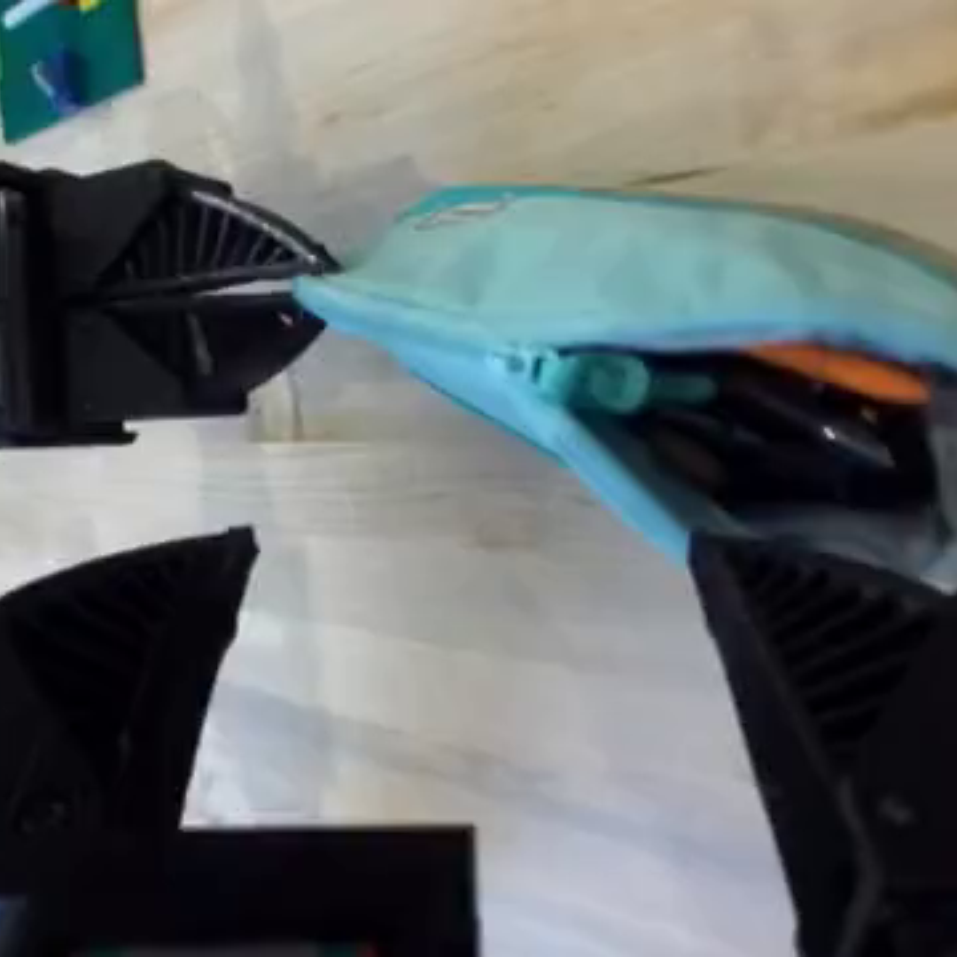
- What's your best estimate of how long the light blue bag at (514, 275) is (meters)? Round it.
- 0.19 m
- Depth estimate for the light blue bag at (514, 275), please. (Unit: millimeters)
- 286 mm
